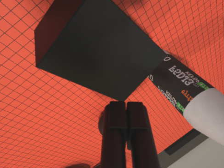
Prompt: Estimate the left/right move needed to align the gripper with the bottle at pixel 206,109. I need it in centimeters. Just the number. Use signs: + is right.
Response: +8

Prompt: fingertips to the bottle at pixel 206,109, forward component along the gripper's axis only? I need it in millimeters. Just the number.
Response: 33

